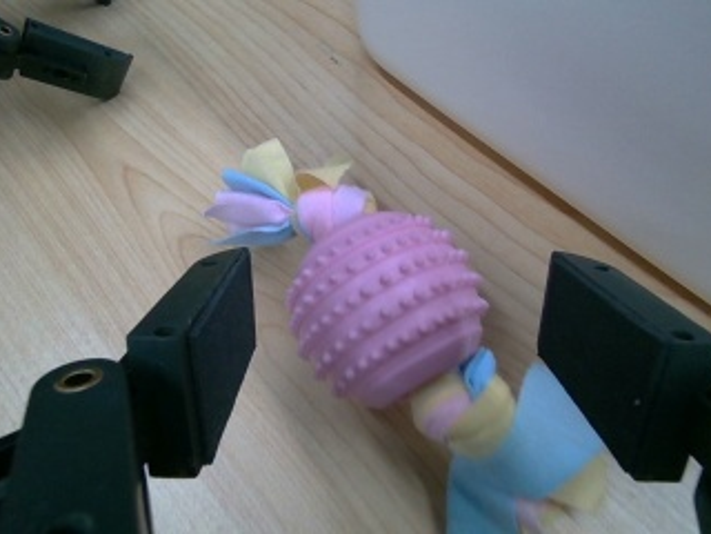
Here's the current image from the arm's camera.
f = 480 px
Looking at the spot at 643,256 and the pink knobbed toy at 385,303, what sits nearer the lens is the pink knobbed toy at 385,303.
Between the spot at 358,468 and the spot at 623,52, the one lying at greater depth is the spot at 358,468.
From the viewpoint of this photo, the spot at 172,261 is 19 centimetres away.
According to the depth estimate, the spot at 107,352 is 17 centimetres from the camera.
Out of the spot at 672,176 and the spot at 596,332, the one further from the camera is the spot at 672,176.
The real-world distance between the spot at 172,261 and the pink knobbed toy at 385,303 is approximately 11 centimetres.
